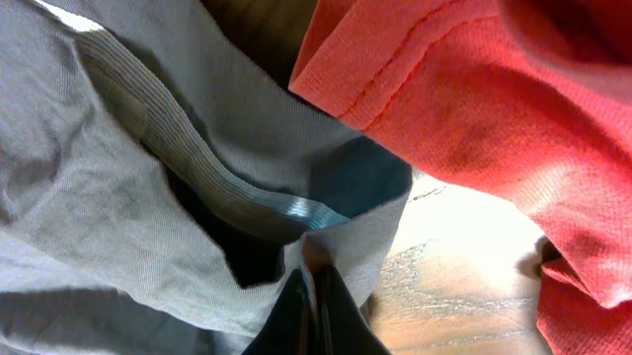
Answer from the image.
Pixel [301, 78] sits 6.4 cm from the camera.
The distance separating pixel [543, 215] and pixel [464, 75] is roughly 4.0 cm.
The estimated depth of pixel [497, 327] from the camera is 11.9 cm.
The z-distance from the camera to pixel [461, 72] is 6.2 cm.
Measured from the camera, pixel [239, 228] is 10.9 cm away.
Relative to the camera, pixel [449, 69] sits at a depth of 6.2 cm.
